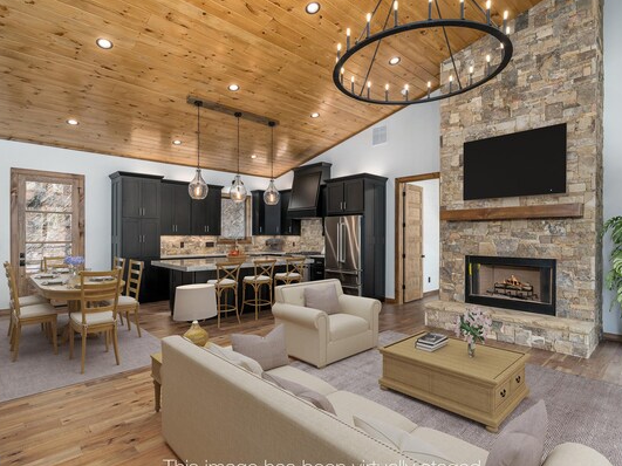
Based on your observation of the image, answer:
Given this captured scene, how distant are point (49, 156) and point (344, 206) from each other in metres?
5.58

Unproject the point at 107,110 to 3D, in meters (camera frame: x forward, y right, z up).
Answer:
(5.21, -3.14, 1.88)

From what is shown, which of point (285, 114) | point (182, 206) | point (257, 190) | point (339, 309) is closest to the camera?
point (339, 309)

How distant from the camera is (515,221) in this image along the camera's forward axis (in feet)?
15.8

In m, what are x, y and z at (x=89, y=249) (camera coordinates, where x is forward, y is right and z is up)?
(6.57, -4.29, -0.33)

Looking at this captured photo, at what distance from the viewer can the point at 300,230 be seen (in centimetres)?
905

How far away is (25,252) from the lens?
589 centimetres

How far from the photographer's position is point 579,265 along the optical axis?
4.34 metres

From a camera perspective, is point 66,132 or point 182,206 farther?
point 182,206

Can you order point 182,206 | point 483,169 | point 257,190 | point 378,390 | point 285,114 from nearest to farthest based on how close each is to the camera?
point 378,390 < point 483,169 < point 285,114 < point 182,206 < point 257,190

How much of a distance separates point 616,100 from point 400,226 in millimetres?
3553

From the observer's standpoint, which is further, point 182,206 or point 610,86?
point 182,206

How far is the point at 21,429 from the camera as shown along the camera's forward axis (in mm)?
2438

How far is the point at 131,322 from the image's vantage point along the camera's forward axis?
17.5ft

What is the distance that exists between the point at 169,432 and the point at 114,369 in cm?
175

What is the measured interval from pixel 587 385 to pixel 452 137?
3.57 metres

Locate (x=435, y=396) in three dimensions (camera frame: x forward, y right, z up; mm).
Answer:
(2790, 980, -1293)

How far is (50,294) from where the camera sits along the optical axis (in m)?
3.54

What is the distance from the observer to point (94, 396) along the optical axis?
2.94 meters

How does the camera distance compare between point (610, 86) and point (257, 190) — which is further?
point (257, 190)

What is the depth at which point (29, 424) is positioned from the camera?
2499 millimetres

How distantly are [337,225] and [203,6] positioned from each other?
4491 millimetres

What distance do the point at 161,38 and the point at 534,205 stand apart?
5058 millimetres
